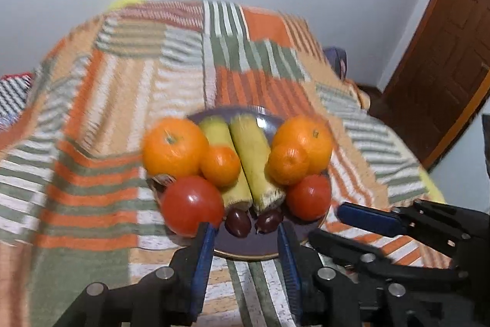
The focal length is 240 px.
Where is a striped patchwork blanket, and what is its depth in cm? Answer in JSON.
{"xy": [50, 209], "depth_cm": 16.7}
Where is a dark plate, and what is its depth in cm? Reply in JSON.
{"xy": [256, 247], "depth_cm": 20.0}
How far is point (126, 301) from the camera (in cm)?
6.2
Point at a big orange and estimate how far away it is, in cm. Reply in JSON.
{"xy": [301, 130], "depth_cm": 23.6}
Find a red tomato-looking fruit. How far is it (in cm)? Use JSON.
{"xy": [191, 200], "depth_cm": 16.9}
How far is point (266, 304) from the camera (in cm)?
17.1
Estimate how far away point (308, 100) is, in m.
0.397
